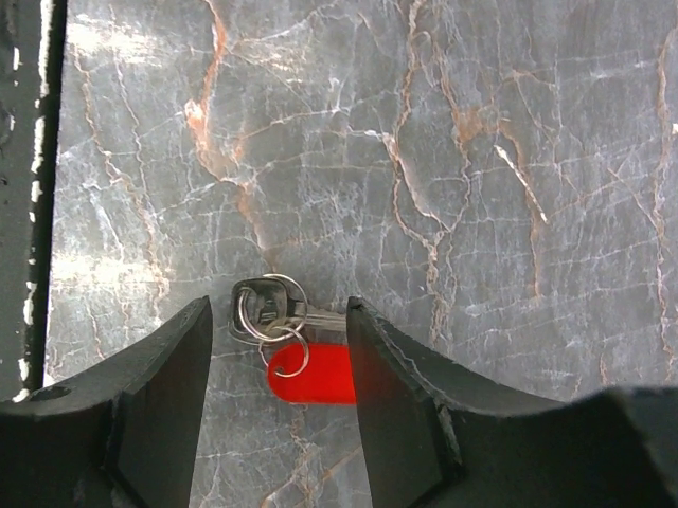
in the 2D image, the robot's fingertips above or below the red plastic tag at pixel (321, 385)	above
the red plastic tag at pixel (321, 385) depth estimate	16.2 cm
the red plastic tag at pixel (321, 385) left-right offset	1.5 cm to the right
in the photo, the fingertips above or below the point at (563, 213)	below
